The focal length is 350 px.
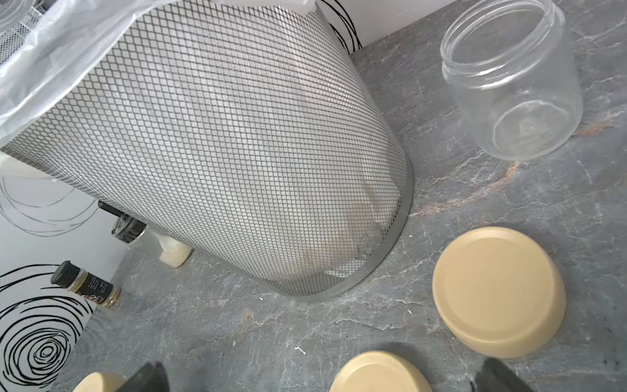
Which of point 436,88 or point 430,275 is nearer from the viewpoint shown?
point 430,275

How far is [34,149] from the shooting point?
0.651ft

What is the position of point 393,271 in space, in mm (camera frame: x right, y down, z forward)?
(73, 63, 316)

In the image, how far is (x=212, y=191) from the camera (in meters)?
0.239

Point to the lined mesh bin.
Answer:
(239, 141)

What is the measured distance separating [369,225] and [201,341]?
0.268 metres

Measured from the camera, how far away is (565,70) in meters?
0.232

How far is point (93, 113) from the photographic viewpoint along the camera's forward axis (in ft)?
0.608

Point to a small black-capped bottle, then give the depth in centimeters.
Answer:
(159, 247), 56.3 centimeters

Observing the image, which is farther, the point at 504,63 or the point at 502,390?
the point at 504,63

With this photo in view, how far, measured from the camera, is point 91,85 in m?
0.176

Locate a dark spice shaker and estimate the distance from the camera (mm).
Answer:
[84, 284], 634 mm

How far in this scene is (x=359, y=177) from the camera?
0.971 ft

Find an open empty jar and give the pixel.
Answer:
(512, 87)

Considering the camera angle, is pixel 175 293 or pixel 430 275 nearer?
pixel 430 275

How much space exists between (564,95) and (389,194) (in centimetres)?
15.4

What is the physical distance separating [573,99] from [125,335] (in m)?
0.655

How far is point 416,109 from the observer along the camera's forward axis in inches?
16.19

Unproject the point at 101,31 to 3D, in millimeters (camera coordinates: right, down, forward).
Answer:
(-98, -72, 160)

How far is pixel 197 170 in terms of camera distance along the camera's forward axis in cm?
22.6
